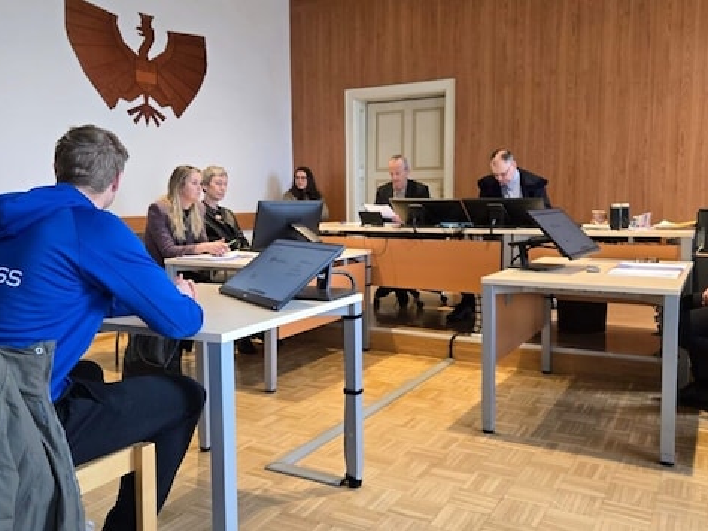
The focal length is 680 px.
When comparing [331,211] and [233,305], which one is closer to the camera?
[233,305]

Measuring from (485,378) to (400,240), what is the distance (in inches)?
58.9

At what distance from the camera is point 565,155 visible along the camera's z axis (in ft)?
19.4

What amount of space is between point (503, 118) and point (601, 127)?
834mm

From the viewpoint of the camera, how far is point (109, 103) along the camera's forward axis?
5038 mm

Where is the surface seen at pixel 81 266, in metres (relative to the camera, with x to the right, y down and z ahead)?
(-0.57, 0.00, 1.41)

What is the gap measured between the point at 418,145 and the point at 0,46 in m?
3.77

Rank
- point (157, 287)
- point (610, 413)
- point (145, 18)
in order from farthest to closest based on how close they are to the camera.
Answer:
point (145, 18), point (610, 413), point (157, 287)

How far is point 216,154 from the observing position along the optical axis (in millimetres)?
6107

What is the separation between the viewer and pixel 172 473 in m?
1.71

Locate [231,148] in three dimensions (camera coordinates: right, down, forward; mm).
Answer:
(-1132, -1083, 6278)

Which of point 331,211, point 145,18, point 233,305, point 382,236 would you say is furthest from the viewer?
point 331,211

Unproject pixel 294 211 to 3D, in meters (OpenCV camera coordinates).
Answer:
(-0.29, -0.27, 3.36)

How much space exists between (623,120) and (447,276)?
8.61ft

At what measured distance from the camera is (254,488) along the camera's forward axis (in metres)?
2.34

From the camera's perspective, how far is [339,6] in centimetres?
674

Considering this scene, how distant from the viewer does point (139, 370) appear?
2760 millimetres

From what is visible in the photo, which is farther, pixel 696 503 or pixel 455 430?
pixel 455 430

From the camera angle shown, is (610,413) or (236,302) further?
(610,413)

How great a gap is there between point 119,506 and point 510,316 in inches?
77.8

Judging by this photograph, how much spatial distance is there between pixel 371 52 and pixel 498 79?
130 cm

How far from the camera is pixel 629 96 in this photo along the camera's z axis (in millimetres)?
5620

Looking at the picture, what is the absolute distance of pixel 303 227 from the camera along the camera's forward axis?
3.36 metres
